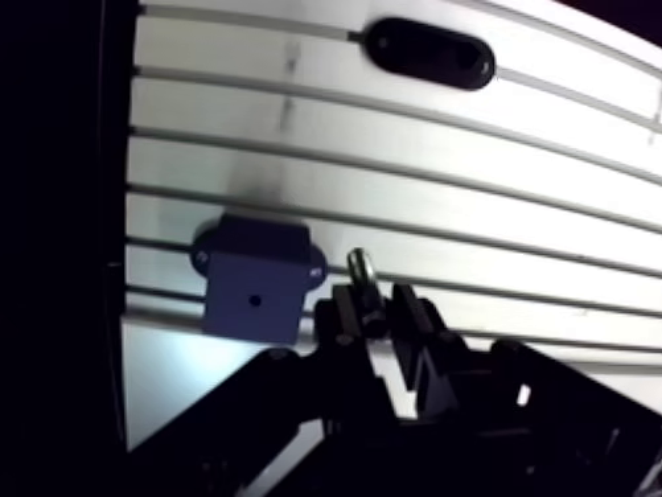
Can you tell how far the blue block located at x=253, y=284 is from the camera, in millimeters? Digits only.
369
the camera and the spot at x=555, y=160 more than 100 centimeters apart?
no
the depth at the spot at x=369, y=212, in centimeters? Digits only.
43
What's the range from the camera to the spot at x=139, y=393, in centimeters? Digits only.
48
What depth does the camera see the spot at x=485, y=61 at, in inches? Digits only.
14
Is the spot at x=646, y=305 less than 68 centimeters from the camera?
yes
